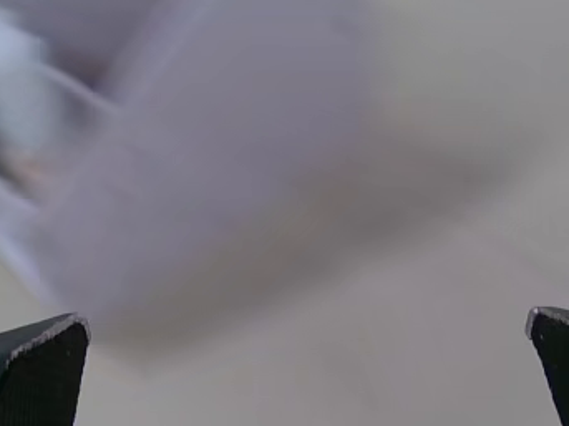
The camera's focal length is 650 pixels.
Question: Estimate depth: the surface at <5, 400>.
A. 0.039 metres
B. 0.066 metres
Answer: B

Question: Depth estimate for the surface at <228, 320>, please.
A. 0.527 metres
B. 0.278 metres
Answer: B

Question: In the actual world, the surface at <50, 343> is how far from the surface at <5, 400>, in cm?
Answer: 1.7 centimetres.

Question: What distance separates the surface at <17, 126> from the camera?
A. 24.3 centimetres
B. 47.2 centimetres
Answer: A

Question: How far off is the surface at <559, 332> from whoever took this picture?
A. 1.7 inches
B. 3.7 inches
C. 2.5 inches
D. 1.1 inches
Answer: B

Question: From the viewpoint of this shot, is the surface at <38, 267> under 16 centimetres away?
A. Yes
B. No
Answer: B

